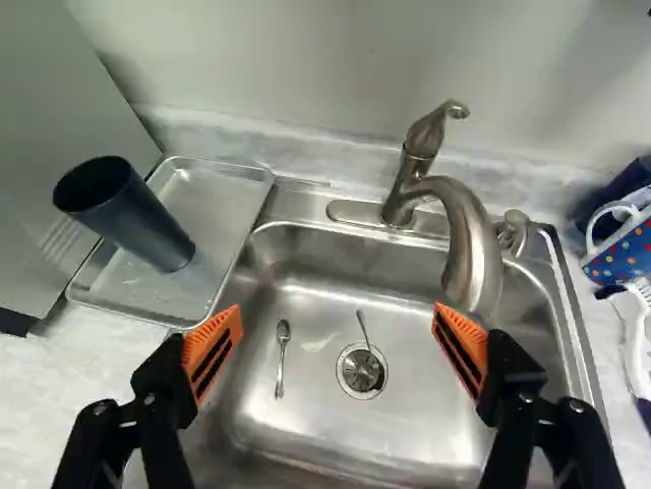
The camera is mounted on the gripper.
[request] Figure out the depth difference between the metal tray at (219, 182) and the closer surface at (282, 92)
Reply in plain English.
[reply] Approximately 9.3 centimetres.
[request] Give the depth of the dark cup at (127, 214) relative to the camera. Reply in plain English.
[reply] I'd estimate 28.5 centimetres.
[request] is the sink at (314, 423) nearer to camera compared to the faucet at (473, 238)
[reply] No
[request] Depth to the surface at (352, 440), please. Reply in plain English.
[reply] Roughly 46.8 centimetres from the viewpoint.
[request] Estimate the distance between the camera and the surface at (65, 265). Reply in plain English.
[reply] About 35.0 centimetres.
[request] Give me the depth of the spoon at (281, 356). Reply in plain English.
[reply] Looks like 53.4 centimetres.
